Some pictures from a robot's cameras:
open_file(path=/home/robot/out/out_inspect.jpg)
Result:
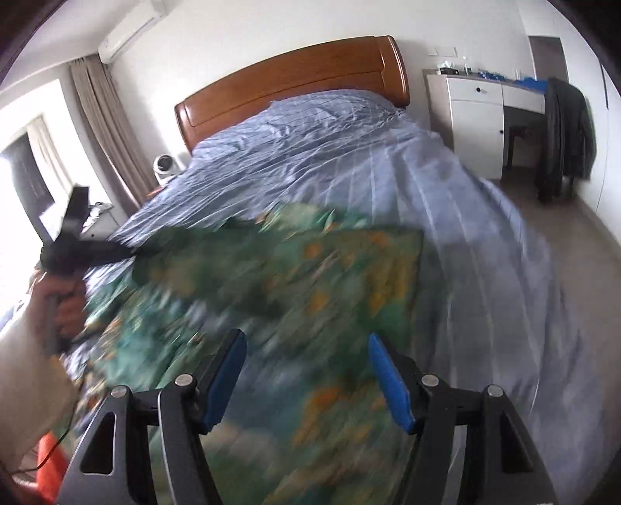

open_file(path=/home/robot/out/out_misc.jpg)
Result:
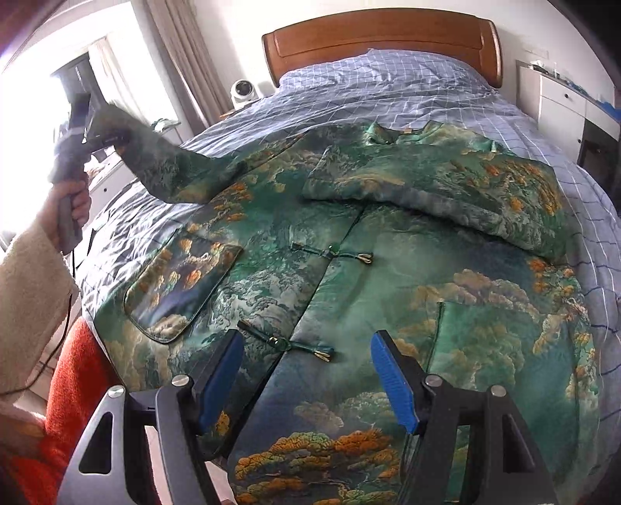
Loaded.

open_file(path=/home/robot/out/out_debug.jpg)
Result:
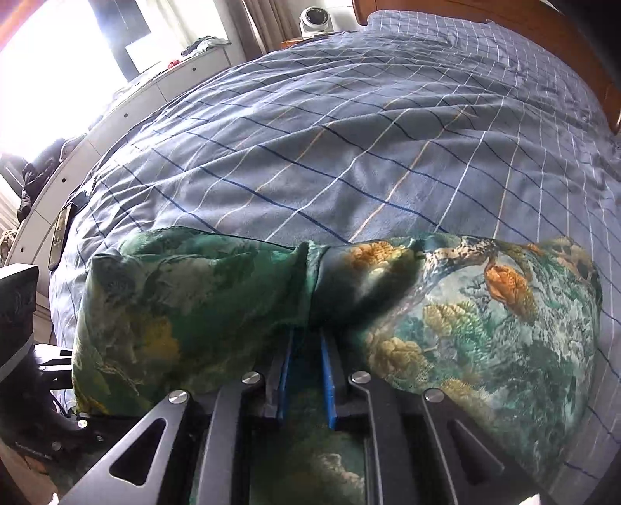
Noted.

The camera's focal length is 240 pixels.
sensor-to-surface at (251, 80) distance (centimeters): 34.4
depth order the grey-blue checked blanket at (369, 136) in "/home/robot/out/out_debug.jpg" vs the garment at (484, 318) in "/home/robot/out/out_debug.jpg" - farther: grey-blue checked blanket
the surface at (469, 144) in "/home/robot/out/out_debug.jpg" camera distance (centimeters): 18.0
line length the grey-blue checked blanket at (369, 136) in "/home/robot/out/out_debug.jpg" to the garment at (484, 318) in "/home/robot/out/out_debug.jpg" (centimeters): 18.8
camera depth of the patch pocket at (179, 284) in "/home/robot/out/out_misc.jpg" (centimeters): 24.9
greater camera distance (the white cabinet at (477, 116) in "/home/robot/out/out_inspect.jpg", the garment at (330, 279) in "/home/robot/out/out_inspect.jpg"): white cabinet
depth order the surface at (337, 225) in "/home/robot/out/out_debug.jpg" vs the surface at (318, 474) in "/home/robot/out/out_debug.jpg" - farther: surface at (337, 225) in "/home/robot/out/out_debug.jpg"
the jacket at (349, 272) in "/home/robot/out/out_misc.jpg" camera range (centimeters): 20.3
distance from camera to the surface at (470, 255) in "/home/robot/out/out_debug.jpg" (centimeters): 10.7
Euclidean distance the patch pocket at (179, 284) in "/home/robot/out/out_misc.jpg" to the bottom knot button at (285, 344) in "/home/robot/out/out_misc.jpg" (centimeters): 15.6
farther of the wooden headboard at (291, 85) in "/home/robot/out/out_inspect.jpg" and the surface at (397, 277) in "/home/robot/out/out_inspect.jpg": wooden headboard at (291, 85) in "/home/robot/out/out_inspect.jpg"
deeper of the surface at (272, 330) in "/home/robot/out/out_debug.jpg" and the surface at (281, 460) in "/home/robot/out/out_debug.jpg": surface at (272, 330) in "/home/robot/out/out_debug.jpg"
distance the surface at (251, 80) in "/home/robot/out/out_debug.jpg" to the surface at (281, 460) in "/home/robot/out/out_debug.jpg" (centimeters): 52.5
